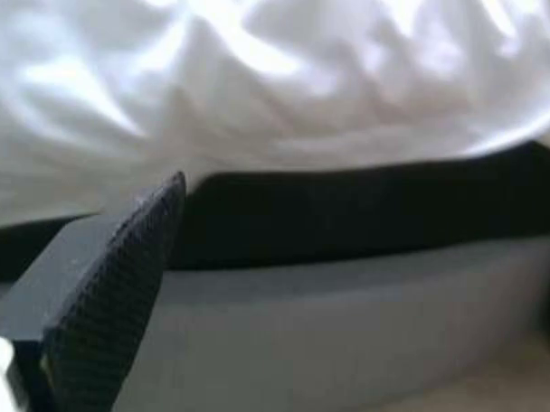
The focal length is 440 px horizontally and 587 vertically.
Quick one: the spot at 76,336 nearer the lens than the spot at 229,143? (yes/no)
Yes
How much distance separates the camera from the spot at 510,99?
Roughly 44.0 centimetres
Is the distance from the camera to the spot at 538,199 greater than the distance to the spot at 118,355? (yes/no)
Yes
Depth of the spot at 322,219 from the viewer?
Roughly 50.4 centimetres
Tell me the distance from the viewpoint to the spot at 164,152.
Roughly 38.6 centimetres
